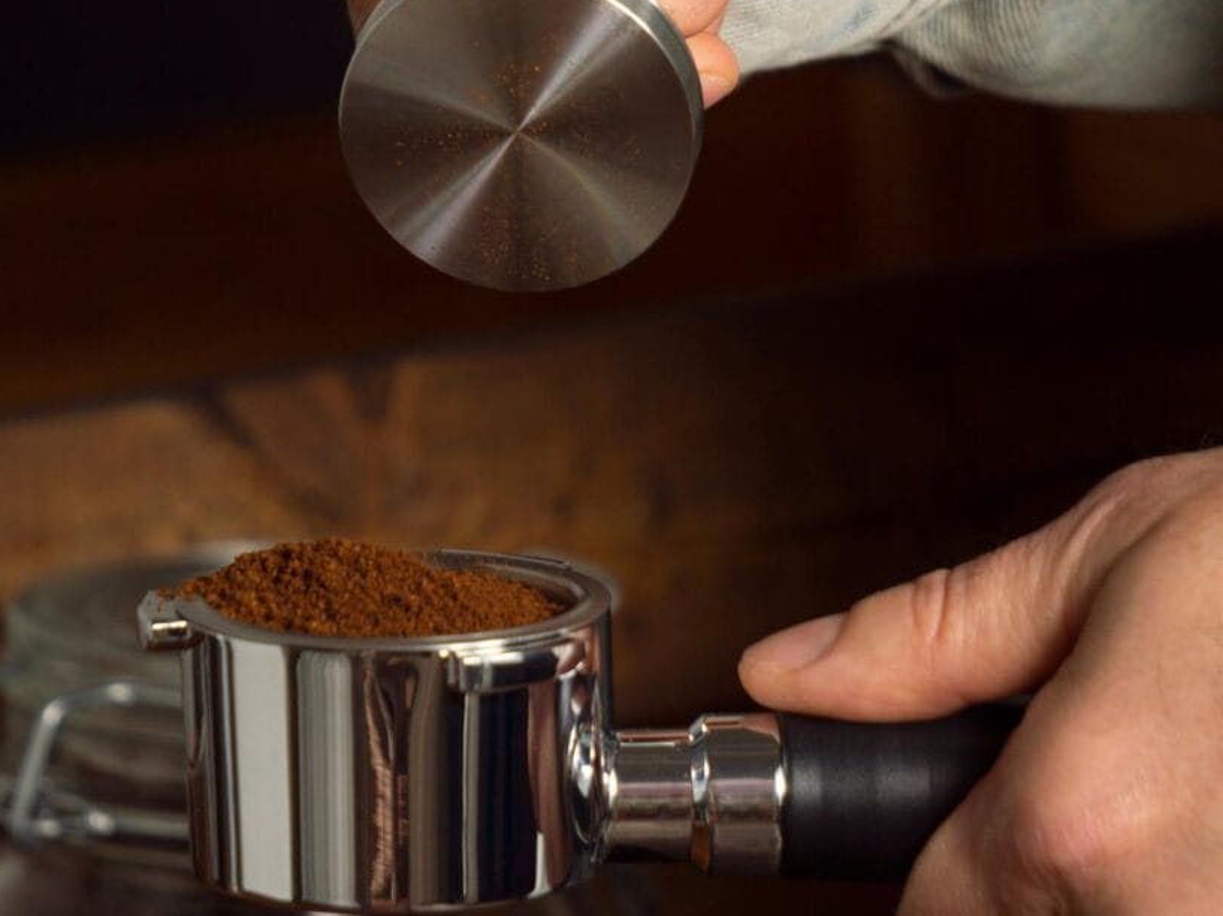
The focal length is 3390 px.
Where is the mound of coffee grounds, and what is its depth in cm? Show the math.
Position in the image: (365, 593)
Edge pixels: (172, 590), (561, 605)
Size in the image = √((561 - 172)² + (605 - 590)²) = 389 px
Physical size ≈ 6.0 cm
Distance from the camera = focal length · physical size / size in the image = 3390 · 6.0 / 389 = 52.3 cm
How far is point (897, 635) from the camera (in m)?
0.59
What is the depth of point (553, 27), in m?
0.52
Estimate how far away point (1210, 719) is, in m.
0.56
